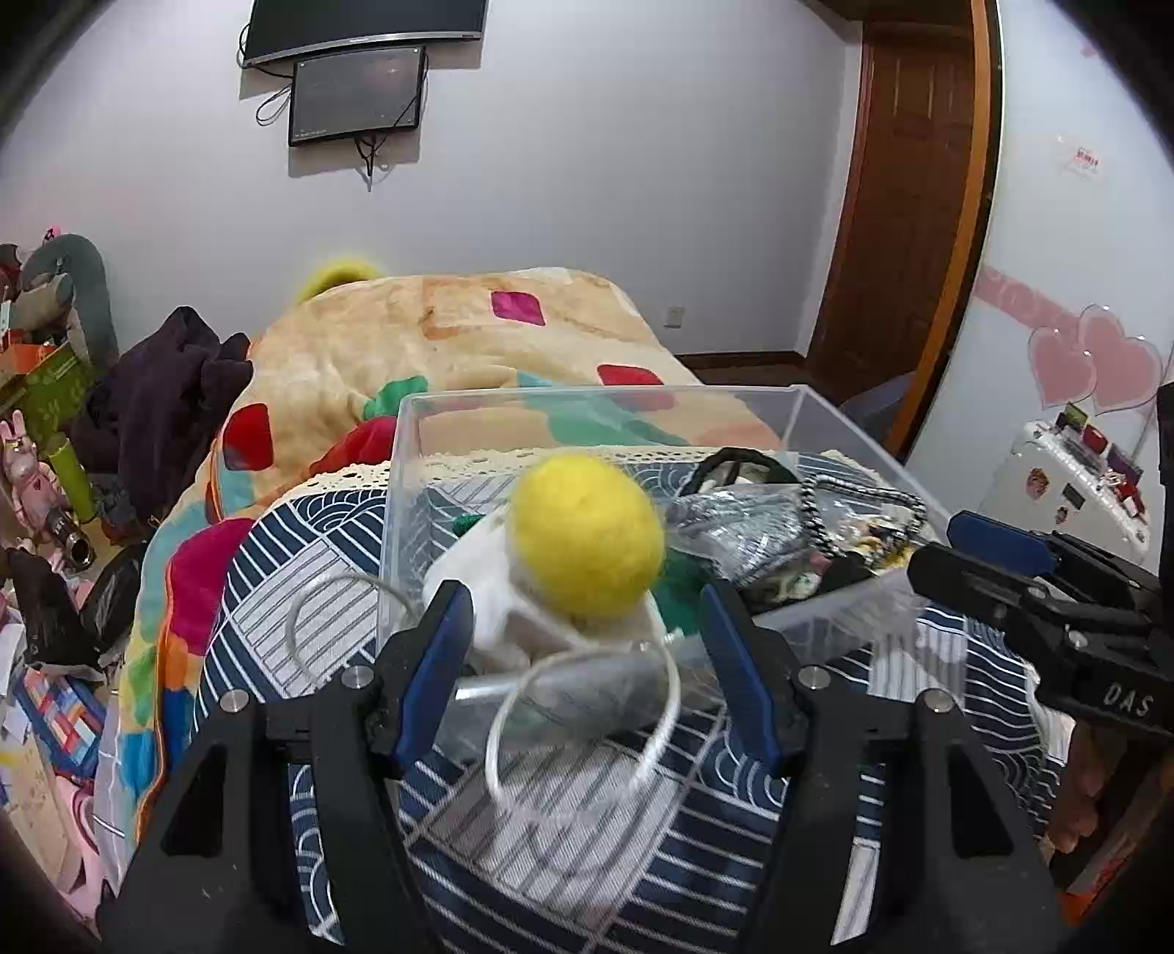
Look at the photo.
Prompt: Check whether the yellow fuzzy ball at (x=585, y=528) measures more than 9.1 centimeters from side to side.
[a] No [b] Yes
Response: a

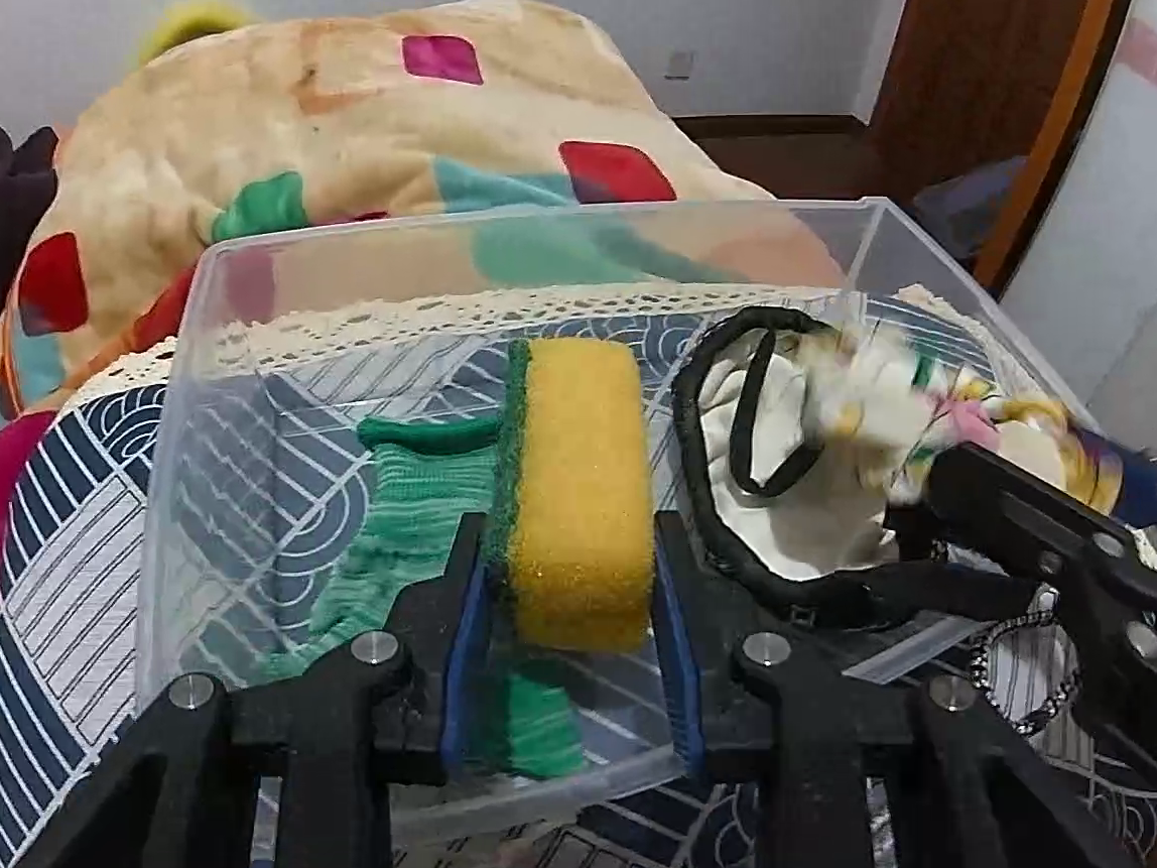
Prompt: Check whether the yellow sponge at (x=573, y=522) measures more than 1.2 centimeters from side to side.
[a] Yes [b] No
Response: a

